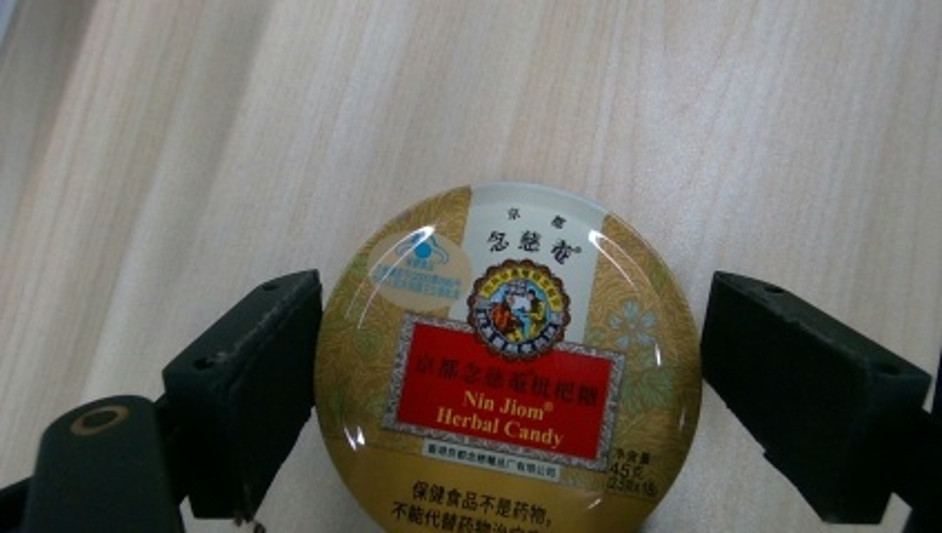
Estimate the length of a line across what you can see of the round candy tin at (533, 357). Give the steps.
Real span ≈ 6.3 cm
Opposite edges: (318, 354), (698, 360)
Apparent span = √((698 − 318)² + (360 − 354)²) = 380 px
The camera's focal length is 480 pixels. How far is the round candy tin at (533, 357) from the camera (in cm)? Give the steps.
Distance = focal length × real span ÷ apparent span = 480 × 6.3 ÷ 380 = 8.0 cm
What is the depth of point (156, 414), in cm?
6.3
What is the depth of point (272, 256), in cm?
11.4
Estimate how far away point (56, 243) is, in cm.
11.5
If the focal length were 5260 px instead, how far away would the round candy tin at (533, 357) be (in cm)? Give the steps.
Distance = focal length × real span ÷ apparent span = 5260 × 6.3 ÷ 380 = 87.2 cm
